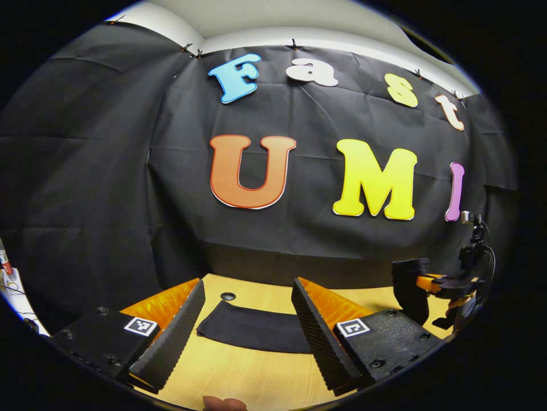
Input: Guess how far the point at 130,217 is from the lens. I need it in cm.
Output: 53.6 cm or so.
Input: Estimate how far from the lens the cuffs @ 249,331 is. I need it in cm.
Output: About 35.5 cm.
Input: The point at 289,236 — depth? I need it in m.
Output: 0.591 m, roughly.
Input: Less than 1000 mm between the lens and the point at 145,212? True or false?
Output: true
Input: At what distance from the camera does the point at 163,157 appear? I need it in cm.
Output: It's about 60.2 cm away.
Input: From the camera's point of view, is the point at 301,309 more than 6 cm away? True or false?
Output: true
